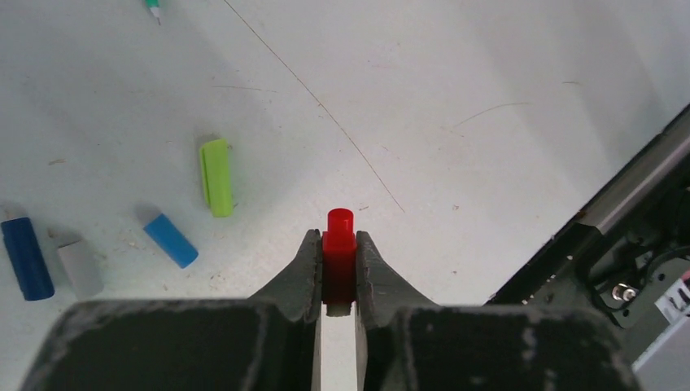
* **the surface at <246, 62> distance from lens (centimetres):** 18.9
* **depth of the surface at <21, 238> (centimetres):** 17.0
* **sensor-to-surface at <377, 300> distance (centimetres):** 7.7
